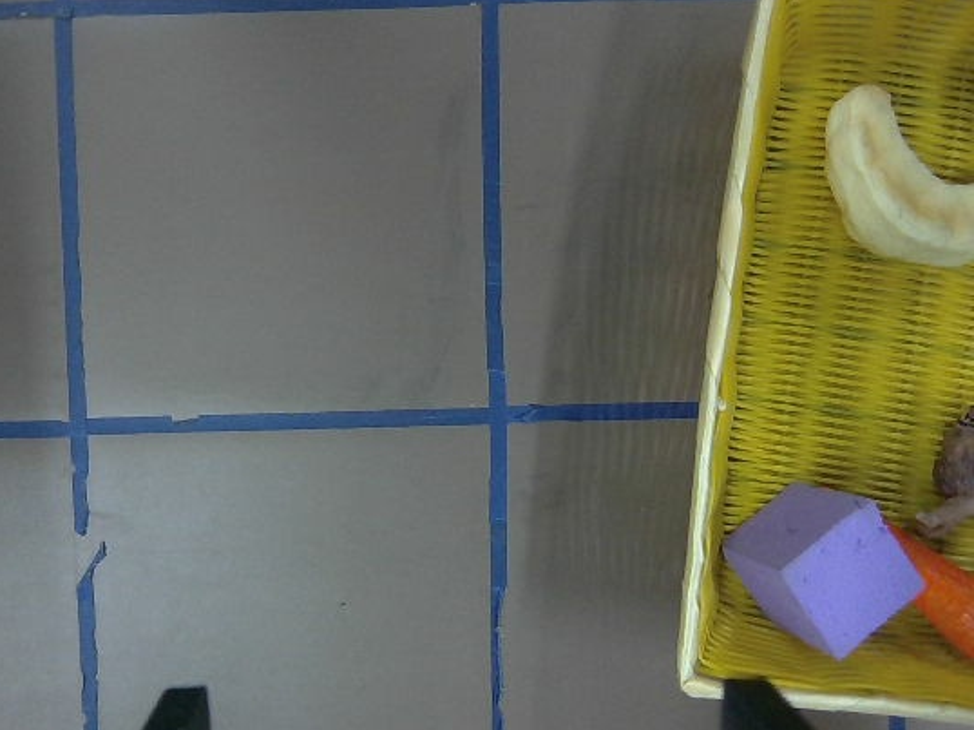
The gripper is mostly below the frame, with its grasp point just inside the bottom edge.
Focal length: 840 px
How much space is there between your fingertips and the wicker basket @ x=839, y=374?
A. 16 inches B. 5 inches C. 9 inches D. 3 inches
A

